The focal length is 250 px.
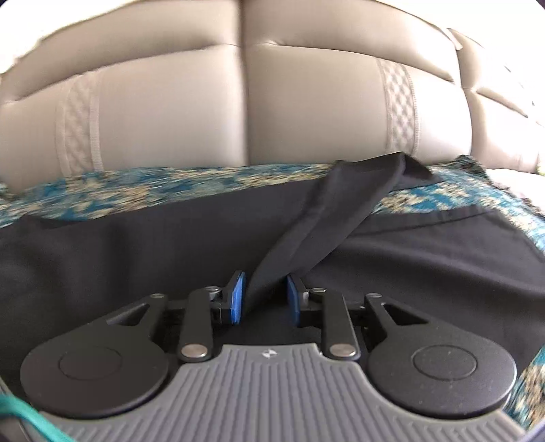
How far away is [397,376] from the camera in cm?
4.4

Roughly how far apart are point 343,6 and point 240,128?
1.272ft

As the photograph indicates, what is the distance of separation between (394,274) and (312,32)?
51.6cm

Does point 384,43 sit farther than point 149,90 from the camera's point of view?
Yes

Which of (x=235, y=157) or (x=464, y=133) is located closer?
(x=235, y=157)

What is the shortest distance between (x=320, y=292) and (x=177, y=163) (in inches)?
16.29

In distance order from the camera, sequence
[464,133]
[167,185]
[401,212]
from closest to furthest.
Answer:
1. [401,212]
2. [167,185]
3. [464,133]

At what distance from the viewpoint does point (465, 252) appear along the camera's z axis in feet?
0.644

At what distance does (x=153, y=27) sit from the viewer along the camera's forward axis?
14.61 inches

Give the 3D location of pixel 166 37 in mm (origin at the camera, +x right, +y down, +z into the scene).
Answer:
(-210, -359, 391)

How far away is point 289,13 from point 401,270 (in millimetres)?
542

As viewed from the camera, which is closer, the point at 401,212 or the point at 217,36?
the point at 401,212

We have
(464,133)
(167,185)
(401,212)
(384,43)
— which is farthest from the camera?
(464,133)

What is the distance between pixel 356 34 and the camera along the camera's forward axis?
44.4 cm

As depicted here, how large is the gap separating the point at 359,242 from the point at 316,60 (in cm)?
41.9

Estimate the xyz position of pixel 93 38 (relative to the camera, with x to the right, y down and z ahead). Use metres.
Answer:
(-0.372, -0.375, 0.339)

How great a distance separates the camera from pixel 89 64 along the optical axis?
364mm

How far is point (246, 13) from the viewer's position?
0.422 metres

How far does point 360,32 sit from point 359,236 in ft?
1.687

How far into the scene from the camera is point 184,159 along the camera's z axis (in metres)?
0.443

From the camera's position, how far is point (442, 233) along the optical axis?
22.5 centimetres

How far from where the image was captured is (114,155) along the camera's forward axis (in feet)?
1.313

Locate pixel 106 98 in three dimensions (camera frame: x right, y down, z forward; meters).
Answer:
(-0.304, -0.219, 0.368)
